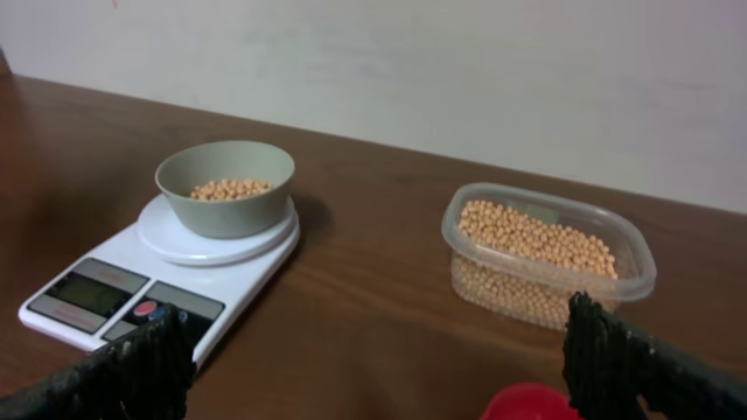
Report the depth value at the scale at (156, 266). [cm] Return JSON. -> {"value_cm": 32.8}
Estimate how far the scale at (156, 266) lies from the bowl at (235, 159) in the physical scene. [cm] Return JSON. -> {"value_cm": 13.0}
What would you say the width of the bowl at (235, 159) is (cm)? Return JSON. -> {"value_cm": 11.5}
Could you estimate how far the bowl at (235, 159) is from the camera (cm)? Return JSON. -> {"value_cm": 39.4}
